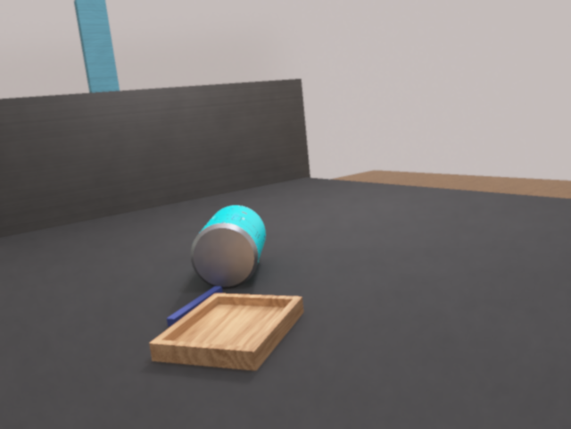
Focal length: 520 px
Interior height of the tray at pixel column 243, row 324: 0.9 centimeters
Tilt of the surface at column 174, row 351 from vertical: 0°
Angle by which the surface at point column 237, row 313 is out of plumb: 90°
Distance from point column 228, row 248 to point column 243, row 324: 12.3 centimeters
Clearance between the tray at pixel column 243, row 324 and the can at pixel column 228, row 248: 5.1 centimeters
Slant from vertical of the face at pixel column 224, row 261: 0°
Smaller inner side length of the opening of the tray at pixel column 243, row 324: 7.8 centimeters
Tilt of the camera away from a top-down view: 79°
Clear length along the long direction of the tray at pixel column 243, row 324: 9.7 centimeters
